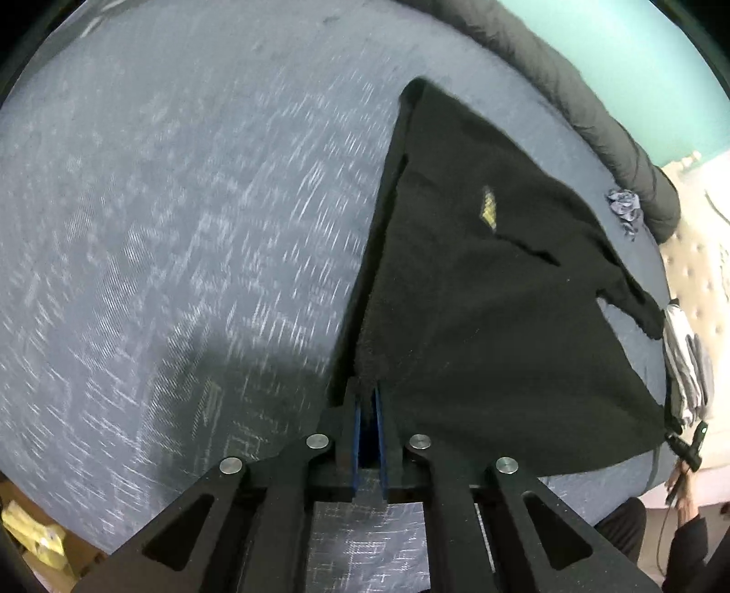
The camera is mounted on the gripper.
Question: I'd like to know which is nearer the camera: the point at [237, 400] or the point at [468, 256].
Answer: The point at [237, 400]

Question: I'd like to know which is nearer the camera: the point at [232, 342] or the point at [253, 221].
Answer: The point at [232, 342]

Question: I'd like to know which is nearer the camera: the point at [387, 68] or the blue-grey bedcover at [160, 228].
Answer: The blue-grey bedcover at [160, 228]

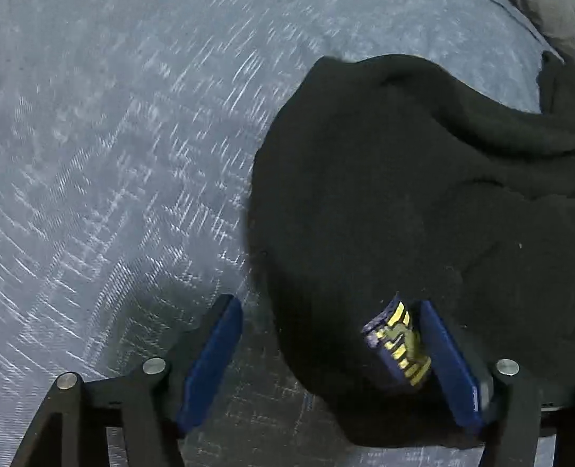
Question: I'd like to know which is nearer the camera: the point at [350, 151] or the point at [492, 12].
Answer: The point at [350, 151]

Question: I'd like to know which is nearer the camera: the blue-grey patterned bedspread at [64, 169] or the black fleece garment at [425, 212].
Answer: The blue-grey patterned bedspread

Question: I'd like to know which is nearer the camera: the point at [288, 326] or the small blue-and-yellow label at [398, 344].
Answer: The small blue-and-yellow label at [398, 344]

